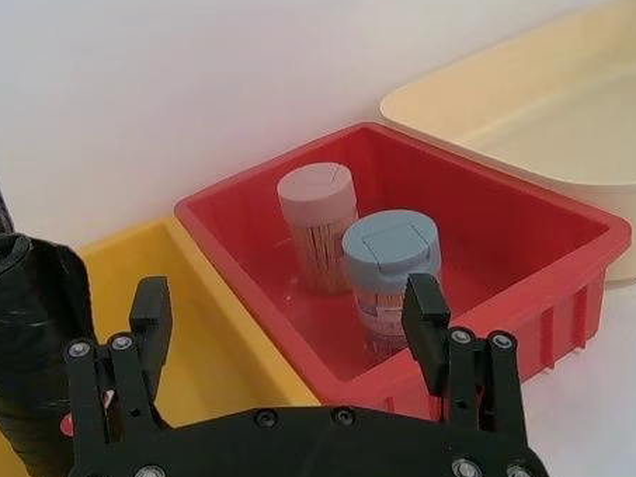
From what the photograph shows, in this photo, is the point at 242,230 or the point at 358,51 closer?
the point at 242,230

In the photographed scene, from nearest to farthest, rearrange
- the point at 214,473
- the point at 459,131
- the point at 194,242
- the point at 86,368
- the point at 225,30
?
the point at 214,473 → the point at 86,368 → the point at 194,242 → the point at 225,30 → the point at 459,131

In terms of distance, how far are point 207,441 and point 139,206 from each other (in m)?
0.375

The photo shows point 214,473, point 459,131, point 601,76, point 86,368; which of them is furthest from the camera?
point 601,76

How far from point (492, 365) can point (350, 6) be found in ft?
1.330

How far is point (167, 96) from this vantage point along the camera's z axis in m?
0.431

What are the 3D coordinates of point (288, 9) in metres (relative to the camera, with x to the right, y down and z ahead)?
(-0.024, -0.187, 0.452)

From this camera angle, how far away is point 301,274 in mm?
421

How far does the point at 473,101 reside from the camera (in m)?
0.535

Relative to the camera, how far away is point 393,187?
1.477ft

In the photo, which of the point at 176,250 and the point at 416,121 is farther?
the point at 416,121

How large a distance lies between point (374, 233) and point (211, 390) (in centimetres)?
14.2

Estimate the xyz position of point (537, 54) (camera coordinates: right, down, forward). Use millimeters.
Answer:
(213, -180, 554)

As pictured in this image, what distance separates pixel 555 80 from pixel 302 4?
0.281m

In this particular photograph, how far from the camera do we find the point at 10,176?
0.395 metres

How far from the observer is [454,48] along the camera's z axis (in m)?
0.547

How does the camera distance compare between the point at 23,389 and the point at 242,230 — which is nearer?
the point at 23,389

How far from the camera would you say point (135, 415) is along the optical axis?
4.90 inches

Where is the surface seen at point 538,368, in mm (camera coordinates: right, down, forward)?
(118, 70, 302)

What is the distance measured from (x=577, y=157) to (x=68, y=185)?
42.2cm

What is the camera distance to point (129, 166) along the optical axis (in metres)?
0.436

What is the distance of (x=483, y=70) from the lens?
1.740ft

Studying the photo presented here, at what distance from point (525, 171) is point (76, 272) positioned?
25.3cm
